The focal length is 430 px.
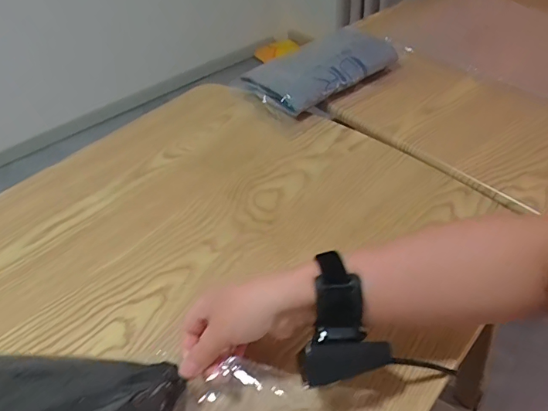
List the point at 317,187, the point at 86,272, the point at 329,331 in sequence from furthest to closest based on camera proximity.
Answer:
the point at 317,187 > the point at 86,272 > the point at 329,331

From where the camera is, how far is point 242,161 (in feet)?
2.03

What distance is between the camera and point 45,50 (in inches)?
79.40

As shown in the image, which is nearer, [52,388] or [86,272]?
[52,388]

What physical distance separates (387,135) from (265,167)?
18.7 centimetres

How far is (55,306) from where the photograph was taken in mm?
474

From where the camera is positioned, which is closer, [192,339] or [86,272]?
[192,339]

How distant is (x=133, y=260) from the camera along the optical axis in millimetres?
498

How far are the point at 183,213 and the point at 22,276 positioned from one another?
0.20 m

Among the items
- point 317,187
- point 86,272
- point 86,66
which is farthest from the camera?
point 86,66

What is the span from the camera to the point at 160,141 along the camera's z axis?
27.93 inches

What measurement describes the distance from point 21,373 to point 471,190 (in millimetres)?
524

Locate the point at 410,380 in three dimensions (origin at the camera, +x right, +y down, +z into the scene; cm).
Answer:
(12.2, 15.7, 38.8)

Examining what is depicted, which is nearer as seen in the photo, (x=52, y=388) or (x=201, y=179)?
(x=52, y=388)

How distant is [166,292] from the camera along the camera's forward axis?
46.8cm

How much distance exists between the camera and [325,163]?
61.2cm

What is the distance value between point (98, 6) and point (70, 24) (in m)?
0.15

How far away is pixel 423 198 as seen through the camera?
21.54 inches

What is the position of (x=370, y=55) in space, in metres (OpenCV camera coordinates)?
(0.168, -0.261, 0.749)

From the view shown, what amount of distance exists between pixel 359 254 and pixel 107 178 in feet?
1.21

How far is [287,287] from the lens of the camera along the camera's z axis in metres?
0.33

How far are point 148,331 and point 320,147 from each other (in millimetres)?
347

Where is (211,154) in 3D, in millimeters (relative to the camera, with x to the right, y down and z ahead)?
(-92, -76, 635)
